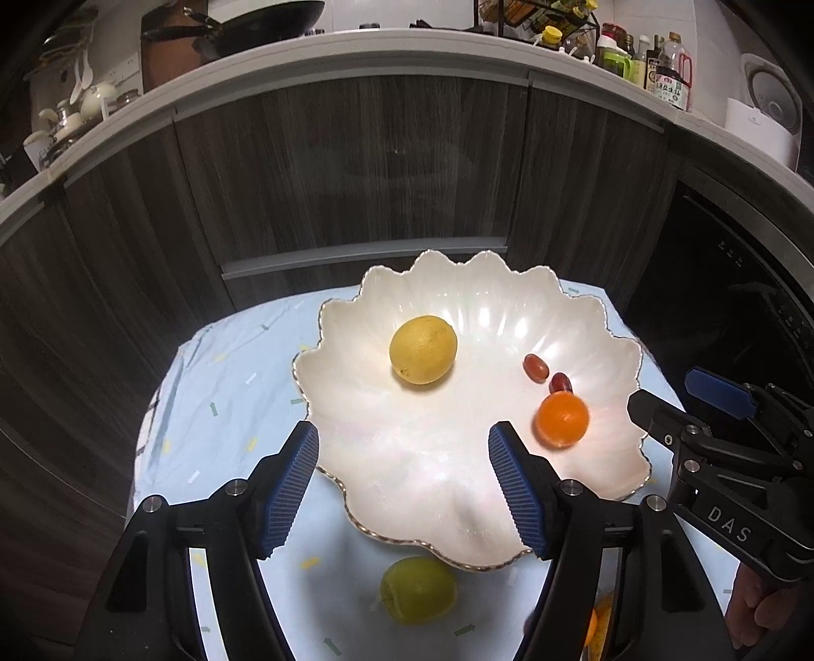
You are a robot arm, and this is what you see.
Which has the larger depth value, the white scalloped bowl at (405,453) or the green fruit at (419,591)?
The white scalloped bowl.
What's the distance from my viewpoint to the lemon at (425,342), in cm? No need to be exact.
24 centimeters.
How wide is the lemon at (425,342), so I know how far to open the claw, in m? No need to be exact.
0.06 meters.
